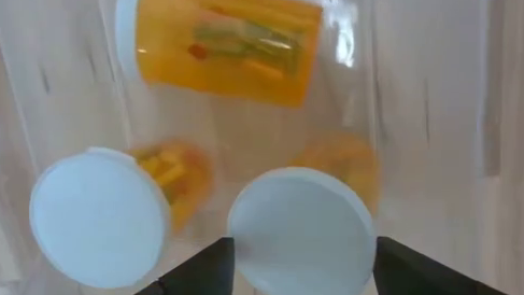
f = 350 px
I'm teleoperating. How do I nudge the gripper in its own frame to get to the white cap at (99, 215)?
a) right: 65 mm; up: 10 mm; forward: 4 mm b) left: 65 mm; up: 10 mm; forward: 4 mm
b)
